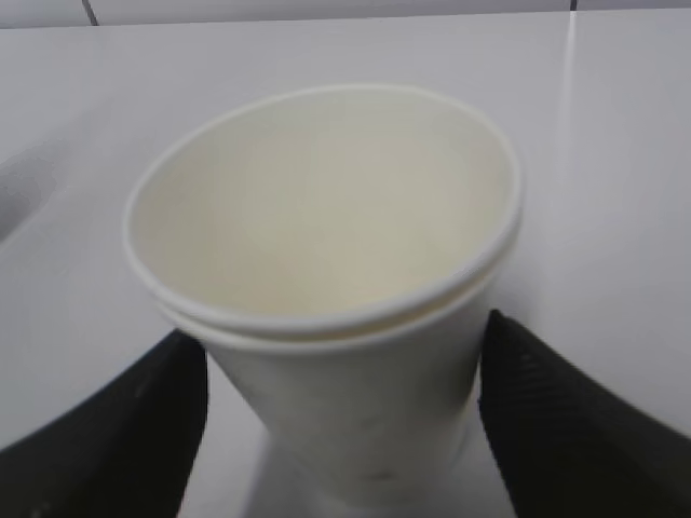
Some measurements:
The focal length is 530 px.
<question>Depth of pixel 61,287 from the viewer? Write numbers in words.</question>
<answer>nine inches</answer>
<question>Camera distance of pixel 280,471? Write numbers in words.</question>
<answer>six inches</answer>
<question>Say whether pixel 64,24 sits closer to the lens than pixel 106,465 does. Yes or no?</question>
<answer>no</answer>
